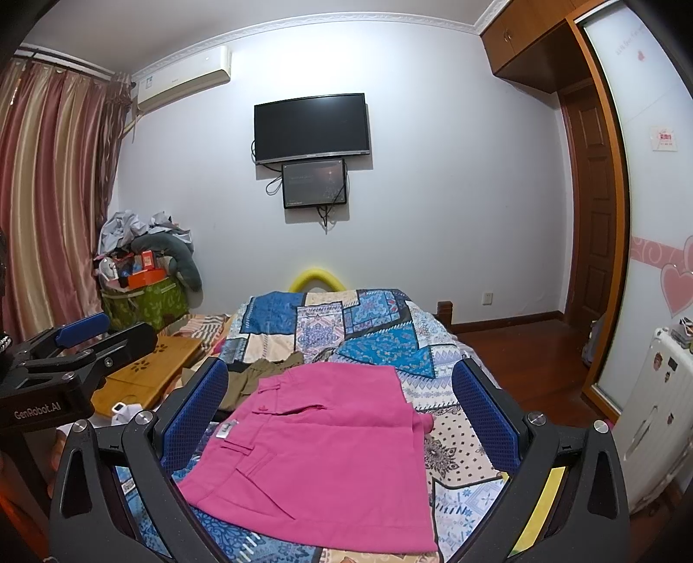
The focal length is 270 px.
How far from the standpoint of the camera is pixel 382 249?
1.741 meters

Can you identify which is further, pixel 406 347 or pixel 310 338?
pixel 310 338

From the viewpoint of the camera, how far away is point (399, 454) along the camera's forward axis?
0.323m

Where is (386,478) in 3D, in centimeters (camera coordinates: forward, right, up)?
(27.8, 6.2, -24.7)

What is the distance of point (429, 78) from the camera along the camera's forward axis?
54.61 inches

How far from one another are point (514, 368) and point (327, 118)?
6.441 feet

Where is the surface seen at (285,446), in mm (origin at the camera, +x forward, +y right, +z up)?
(328, -77, -227)

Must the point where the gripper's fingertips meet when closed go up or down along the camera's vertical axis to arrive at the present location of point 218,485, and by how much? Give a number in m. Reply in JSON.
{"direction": "down", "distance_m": 0.210}

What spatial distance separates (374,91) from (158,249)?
1.821 meters

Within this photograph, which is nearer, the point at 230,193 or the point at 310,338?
the point at 310,338

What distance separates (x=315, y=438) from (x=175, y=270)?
1.723 meters

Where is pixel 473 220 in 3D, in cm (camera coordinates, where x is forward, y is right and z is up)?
(167.1, 94.3, 46.9)

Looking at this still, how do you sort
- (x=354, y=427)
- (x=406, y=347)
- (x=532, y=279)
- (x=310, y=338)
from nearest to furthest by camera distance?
(x=354, y=427)
(x=406, y=347)
(x=310, y=338)
(x=532, y=279)

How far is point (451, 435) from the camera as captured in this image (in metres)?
0.407

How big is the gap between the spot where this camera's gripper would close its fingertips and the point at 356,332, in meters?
0.771

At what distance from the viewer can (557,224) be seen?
5.380 ft

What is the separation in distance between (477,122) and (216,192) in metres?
1.940

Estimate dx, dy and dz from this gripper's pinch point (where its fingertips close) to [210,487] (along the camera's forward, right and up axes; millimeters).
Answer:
(104, -160, -212)

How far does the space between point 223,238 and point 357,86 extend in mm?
1412

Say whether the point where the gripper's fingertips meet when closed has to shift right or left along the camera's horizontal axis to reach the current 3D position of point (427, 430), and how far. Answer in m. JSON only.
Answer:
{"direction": "right", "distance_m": 0.151}

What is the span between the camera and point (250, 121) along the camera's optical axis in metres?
1.513

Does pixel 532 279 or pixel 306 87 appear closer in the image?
pixel 306 87

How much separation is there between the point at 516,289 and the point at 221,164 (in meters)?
2.407

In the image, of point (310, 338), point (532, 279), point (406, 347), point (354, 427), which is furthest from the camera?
point (532, 279)

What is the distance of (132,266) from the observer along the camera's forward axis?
57.92 inches

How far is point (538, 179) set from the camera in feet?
5.091

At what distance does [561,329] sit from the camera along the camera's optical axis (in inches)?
65.70
